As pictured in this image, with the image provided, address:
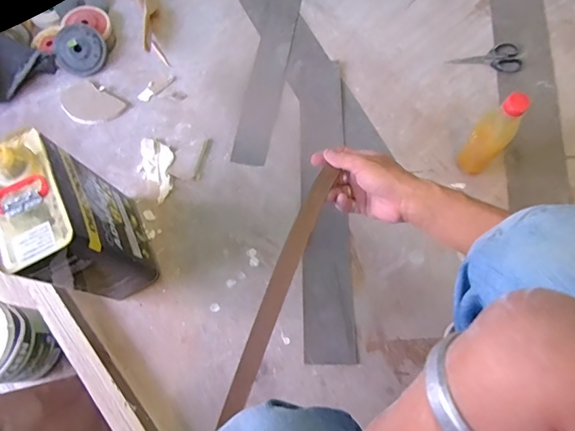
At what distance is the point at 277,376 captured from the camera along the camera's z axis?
2.028 feet

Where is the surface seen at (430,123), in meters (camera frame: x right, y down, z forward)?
(0.255, -0.164, 0.745)

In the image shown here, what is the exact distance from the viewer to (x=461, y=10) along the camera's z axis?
0.828 meters

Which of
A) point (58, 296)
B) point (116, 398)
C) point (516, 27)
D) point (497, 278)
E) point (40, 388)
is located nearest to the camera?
point (497, 278)

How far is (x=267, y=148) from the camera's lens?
2.480 feet

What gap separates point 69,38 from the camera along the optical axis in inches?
32.38

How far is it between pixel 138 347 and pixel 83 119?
44.9 centimetres

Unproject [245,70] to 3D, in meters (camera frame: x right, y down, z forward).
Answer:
(-0.080, -0.281, 0.808)

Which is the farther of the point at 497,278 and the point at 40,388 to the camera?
the point at 40,388

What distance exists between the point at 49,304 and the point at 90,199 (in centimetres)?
20.5

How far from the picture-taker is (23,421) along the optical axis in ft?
2.184

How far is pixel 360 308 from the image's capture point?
0.646 metres

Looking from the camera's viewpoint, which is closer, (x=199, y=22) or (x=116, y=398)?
(x=116, y=398)

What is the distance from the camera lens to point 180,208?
2.367ft

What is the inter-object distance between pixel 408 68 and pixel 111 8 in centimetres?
64.3

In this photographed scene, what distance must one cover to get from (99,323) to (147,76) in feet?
1.557

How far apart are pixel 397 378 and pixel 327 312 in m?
0.137

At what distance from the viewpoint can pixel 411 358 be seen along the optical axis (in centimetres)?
61.6

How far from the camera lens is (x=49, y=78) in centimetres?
84.6

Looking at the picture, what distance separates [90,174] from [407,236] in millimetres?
489

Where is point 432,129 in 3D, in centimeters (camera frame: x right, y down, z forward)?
(25.8, -15.3, 74.1)

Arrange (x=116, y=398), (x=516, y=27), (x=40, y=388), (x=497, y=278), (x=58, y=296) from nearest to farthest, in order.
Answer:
(x=497, y=278) < (x=116, y=398) < (x=58, y=296) < (x=40, y=388) < (x=516, y=27)

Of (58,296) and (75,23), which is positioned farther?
(75,23)
